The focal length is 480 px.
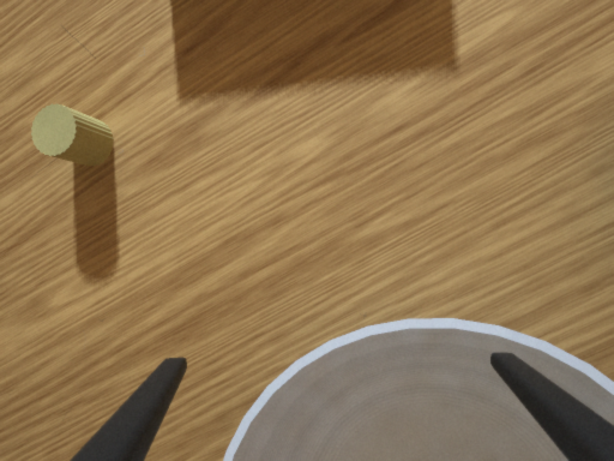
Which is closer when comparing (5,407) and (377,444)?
(377,444)

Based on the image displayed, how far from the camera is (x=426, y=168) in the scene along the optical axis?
0.599ft

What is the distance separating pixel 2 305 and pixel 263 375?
0.130 m

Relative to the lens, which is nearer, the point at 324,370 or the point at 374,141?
the point at 324,370

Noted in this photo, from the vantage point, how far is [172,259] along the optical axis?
20.5 cm

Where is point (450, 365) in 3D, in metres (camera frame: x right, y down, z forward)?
(0.050, 0.047, 0.165)

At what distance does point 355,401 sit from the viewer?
17.6 centimetres

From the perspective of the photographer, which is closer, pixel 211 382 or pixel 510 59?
pixel 510 59

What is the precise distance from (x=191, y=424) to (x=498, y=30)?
198 millimetres

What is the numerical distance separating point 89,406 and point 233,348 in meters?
0.073

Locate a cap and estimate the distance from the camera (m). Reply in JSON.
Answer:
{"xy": [71, 136], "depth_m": 0.190}

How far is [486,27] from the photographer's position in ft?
0.589

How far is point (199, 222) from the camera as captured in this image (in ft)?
0.665

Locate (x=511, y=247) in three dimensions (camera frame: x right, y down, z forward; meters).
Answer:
(0.075, 0.006, 0.174)

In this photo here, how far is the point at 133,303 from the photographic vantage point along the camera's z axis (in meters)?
0.208

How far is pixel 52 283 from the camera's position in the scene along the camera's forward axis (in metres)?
0.218

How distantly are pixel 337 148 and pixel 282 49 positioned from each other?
0.158 ft

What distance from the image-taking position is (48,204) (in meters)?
0.220
